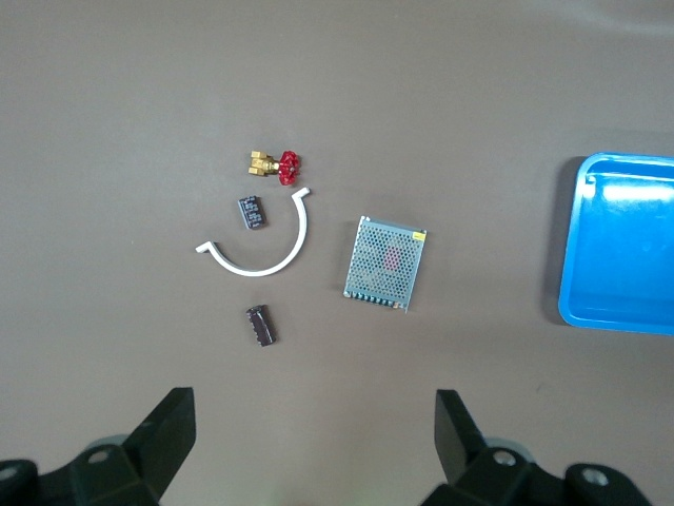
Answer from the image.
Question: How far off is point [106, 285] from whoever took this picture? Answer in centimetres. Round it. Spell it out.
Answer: sixty-seven centimetres

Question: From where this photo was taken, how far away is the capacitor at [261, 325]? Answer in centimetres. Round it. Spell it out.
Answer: sixty-five centimetres

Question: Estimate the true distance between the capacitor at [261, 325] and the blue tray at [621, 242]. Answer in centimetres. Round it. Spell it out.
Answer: fifty-eight centimetres

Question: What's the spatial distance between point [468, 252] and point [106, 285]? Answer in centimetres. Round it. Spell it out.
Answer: fifty-nine centimetres

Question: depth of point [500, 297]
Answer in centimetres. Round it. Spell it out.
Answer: sixty-five centimetres

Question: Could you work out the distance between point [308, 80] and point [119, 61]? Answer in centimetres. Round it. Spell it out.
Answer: thirty centimetres

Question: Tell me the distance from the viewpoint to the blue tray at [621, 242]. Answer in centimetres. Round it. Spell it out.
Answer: sixty-three centimetres

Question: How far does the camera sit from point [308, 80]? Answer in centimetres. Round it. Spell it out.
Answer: sixty-two centimetres

